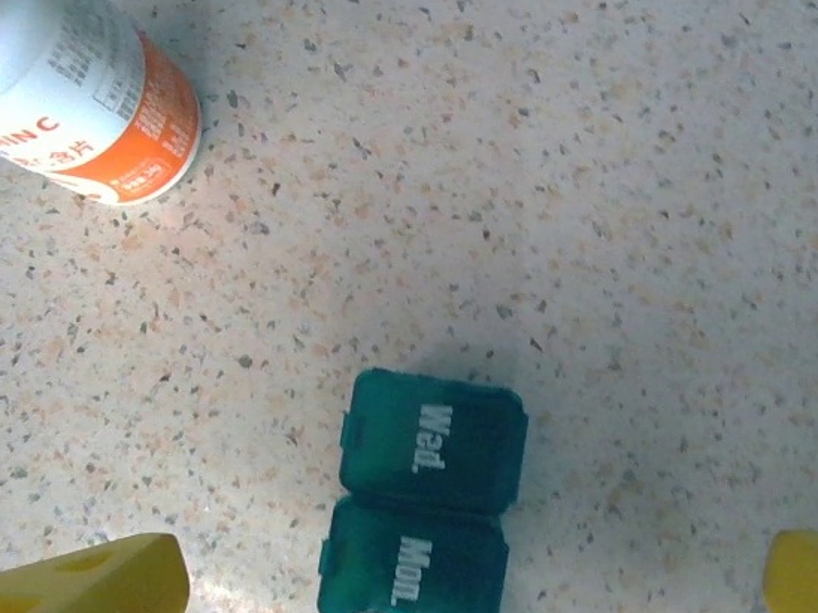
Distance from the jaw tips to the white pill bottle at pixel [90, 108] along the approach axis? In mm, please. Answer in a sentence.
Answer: That'd be 64 millimetres.
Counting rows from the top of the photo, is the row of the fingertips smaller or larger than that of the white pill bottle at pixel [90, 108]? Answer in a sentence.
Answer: The row number is larger for the fingertips.
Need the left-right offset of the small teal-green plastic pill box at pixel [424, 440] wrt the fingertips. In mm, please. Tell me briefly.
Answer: 10 millimetres left, more or less.
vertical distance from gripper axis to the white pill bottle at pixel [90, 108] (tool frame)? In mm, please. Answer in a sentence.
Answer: You need 63 millimetres up.
